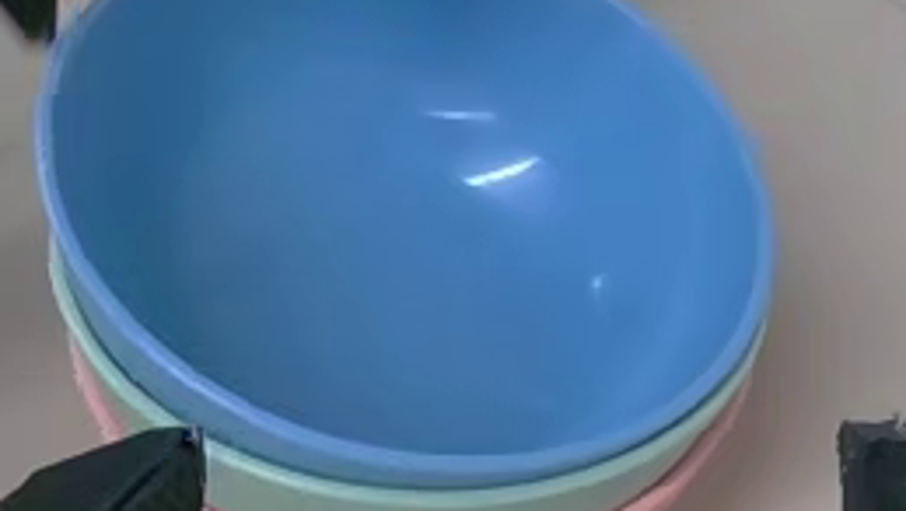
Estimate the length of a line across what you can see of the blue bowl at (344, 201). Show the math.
True span ≈ 13.2 cm
Endpoints: (47, 201), (764, 201)
Span in pixels = 764 - 47 = 717 px
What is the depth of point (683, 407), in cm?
22.7
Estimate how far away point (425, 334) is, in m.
0.29
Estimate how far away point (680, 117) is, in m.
0.28
